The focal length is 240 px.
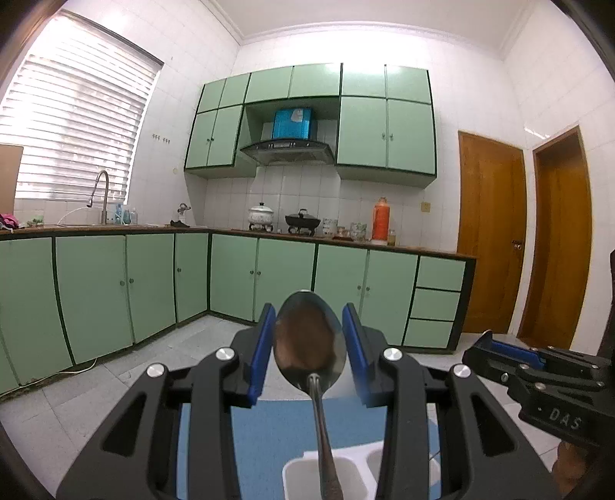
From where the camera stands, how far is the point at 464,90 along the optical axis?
1.745m

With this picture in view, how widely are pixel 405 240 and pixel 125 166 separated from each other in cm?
254.7

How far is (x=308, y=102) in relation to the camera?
181.0 cm

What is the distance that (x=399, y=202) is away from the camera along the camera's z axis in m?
2.050

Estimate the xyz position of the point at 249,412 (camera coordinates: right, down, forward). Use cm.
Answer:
(-11.1, 29.2, 35.4)

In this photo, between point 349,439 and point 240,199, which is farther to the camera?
point 240,199

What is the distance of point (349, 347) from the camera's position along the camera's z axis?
0.309 ft

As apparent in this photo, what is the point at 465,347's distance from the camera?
5.337 ft

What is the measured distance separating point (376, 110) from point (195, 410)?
2.028 meters

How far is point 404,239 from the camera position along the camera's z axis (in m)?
2.060

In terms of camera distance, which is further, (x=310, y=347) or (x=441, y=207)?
(x=441, y=207)

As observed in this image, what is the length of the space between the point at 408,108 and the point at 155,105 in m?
2.216

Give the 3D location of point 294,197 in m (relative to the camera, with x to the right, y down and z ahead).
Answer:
(-0.147, -0.544, 2.290)

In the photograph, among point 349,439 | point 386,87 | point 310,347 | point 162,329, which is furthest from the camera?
point 386,87

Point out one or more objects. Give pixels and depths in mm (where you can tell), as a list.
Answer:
- metal spoon (308,339): 100 mm
- white utensil holder (300,473)

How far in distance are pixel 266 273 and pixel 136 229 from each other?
1.027 metres

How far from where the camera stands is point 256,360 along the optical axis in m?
0.075

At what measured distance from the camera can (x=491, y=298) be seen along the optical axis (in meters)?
1.873
